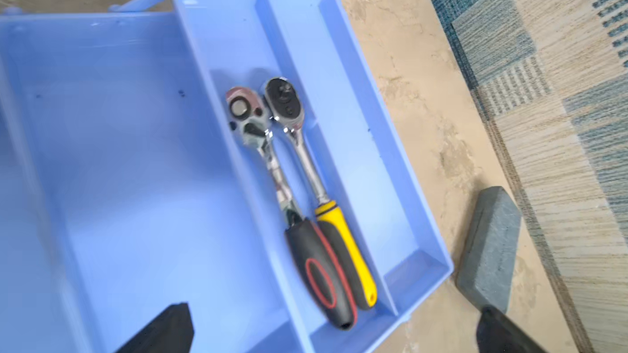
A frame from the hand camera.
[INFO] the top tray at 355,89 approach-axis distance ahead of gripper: 7.0 in.
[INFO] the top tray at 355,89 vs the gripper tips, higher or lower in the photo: Higher.
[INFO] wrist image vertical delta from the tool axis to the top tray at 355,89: Up: 0.9 in.
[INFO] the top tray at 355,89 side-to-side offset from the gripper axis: Right: 0.9 in.
